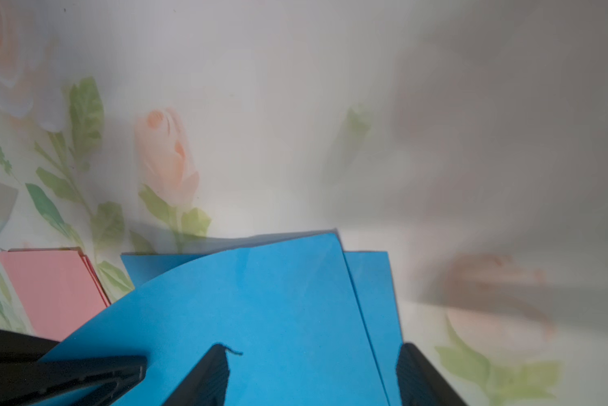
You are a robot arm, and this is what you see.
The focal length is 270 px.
### The pink paper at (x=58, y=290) or the half-hidden bright blue paper sheet at (x=269, y=300) — which is the hand nearer to?
The half-hidden bright blue paper sheet — that one's closer.

